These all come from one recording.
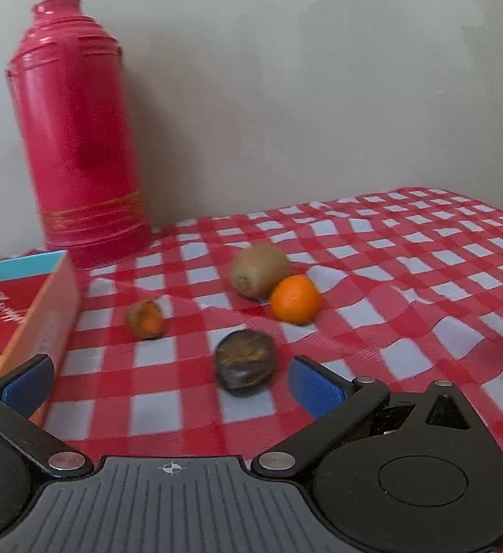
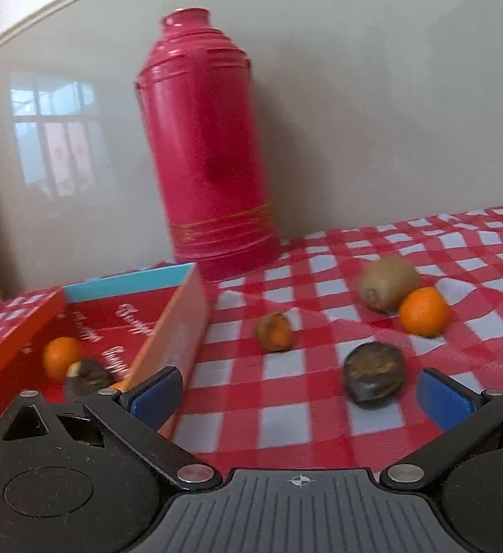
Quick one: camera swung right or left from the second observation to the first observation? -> Right
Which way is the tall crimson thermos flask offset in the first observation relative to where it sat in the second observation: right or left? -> Left
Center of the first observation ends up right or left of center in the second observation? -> Right
